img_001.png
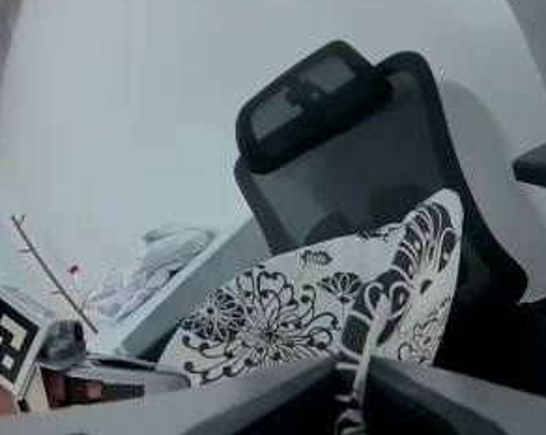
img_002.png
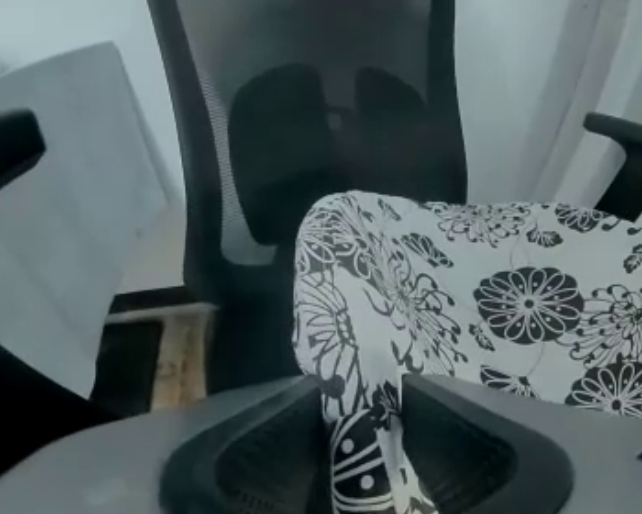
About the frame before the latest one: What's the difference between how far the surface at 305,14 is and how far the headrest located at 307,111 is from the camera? Measured from the camera, the surface at 305,14 sits behind the headrest located at 307,111 by 82 millimetres.
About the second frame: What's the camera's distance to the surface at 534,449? Seen from the camera, the surface at 534,449 lies at a depth of 46 millimetres.
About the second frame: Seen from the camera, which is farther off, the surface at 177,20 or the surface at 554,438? Looking at the surface at 177,20 and the surface at 554,438, the one further back is the surface at 177,20.
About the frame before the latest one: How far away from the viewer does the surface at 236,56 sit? Measured from the camera, the surface at 236,56 is 740 millimetres away.
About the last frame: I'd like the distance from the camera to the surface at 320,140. The camera sees the surface at 320,140 at a depth of 363 millimetres.
